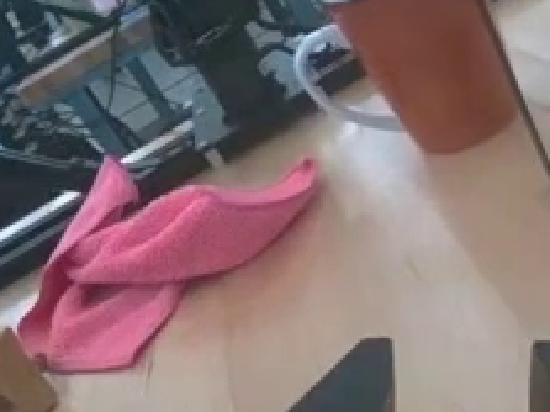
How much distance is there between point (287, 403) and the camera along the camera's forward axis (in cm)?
39.1

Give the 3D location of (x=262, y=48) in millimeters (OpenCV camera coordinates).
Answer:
(-8, -142, 746)

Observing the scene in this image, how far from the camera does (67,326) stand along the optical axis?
1.912ft

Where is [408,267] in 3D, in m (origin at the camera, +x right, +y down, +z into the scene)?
(0.074, 0.034, 0.435)

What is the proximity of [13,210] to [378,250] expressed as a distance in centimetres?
50.9

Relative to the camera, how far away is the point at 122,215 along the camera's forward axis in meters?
0.640

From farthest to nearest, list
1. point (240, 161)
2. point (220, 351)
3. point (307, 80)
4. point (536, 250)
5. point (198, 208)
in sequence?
point (240, 161) > point (307, 80) > point (198, 208) > point (220, 351) > point (536, 250)

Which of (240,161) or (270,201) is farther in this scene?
(240,161)

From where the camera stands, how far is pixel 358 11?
1.605 ft

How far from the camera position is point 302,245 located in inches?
20.95

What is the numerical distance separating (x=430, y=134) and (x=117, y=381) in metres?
0.252

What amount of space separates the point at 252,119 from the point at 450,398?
45.3 cm

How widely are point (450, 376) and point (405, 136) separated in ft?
0.930

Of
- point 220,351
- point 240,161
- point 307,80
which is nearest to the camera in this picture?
point 220,351

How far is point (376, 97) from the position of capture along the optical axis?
2.305 ft

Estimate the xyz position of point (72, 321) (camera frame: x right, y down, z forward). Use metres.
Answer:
(-0.138, 0.082, 0.584)

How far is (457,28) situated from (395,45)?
0.039m

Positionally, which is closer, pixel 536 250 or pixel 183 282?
pixel 536 250

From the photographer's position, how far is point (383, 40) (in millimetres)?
493

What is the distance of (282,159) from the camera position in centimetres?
69.5

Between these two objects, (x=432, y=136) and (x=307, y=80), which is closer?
(x=432, y=136)

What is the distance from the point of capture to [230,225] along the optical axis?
1.763 ft

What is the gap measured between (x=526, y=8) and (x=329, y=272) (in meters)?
0.358
